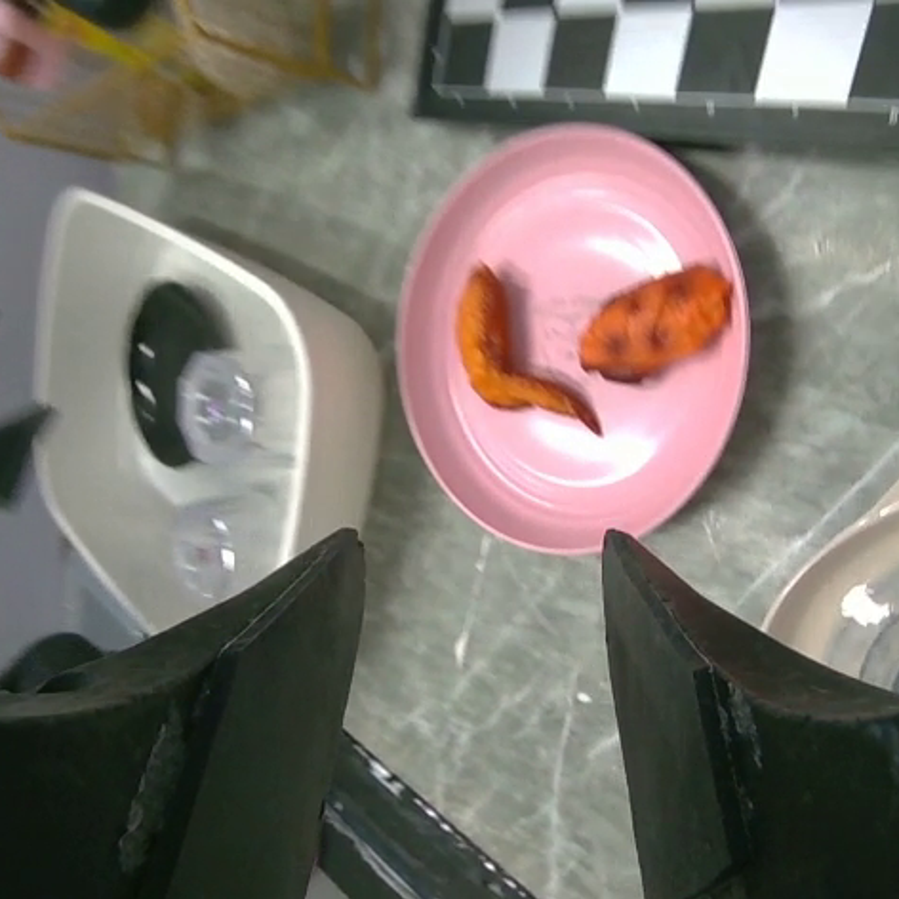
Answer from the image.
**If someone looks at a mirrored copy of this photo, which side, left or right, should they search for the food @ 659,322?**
Left

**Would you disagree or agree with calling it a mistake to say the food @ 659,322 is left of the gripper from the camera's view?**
Agree

